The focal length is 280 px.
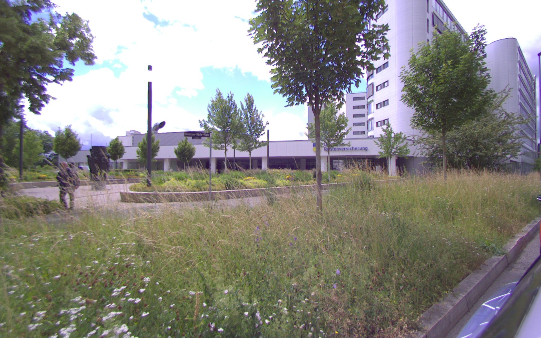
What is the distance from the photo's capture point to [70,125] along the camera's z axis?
31.5m

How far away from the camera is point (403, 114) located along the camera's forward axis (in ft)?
150

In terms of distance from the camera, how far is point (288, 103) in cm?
616

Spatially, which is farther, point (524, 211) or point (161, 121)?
point (161, 121)

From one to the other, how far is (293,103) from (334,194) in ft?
10.1

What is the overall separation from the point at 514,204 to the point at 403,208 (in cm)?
453

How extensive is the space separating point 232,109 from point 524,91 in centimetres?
8243

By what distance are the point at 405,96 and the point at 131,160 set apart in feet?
193

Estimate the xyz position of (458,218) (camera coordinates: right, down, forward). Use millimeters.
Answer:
(4291, 1137, 6281)

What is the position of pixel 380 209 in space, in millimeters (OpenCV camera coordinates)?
(2862, 1052, 7025)

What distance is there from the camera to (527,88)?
72553mm

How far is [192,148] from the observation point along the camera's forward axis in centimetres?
4230

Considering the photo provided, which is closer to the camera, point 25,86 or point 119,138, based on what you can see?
point 25,86

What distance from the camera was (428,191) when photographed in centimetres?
750

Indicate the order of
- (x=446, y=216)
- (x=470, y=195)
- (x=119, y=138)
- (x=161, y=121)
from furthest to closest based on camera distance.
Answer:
(x=161, y=121) → (x=119, y=138) → (x=470, y=195) → (x=446, y=216)

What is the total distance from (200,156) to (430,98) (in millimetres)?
42369

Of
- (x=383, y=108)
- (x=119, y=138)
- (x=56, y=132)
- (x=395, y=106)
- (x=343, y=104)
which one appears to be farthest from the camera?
(x=383, y=108)

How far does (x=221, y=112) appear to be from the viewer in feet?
63.2

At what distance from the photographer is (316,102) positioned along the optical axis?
588 centimetres

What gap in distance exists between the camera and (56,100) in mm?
11738

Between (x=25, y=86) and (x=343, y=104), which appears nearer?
(x=343, y=104)

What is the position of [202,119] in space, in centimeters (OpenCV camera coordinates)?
(-465, -322, 2019)

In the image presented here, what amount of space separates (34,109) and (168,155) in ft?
137
